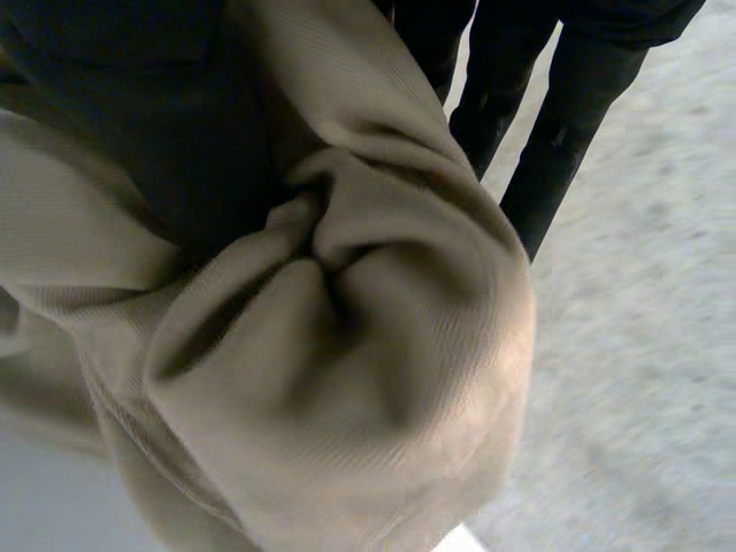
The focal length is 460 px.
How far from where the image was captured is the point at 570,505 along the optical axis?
47.0cm

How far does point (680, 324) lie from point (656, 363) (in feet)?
0.156

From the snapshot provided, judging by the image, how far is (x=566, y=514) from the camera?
18.48 inches

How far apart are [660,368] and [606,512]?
0.157 meters

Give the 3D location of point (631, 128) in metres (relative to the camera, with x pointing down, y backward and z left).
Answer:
(-0.166, -0.517, -0.308)

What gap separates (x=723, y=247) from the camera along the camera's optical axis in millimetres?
465

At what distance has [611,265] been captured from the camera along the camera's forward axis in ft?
1.635

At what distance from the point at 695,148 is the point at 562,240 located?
0.554ft

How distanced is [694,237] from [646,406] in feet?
0.608

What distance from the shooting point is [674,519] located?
43.8cm

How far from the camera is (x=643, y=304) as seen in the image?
1.578 feet

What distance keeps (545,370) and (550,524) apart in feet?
0.523

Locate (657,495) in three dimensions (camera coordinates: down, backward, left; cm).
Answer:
(22.2, -44.6, -29.1)

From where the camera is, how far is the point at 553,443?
486mm

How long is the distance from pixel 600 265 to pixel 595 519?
10.47 inches

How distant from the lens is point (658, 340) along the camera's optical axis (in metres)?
0.470

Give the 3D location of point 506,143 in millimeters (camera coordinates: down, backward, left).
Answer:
(-161, -565, -178)

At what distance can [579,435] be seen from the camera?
0.479 metres
